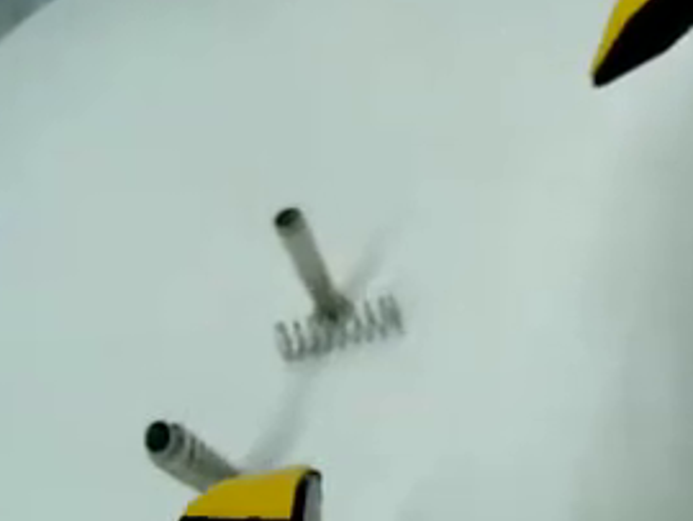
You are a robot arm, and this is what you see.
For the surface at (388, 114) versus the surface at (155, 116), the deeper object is the surface at (155, 116).
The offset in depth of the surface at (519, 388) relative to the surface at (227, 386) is -3.6 cm.
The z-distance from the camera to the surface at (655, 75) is 28.8 cm.
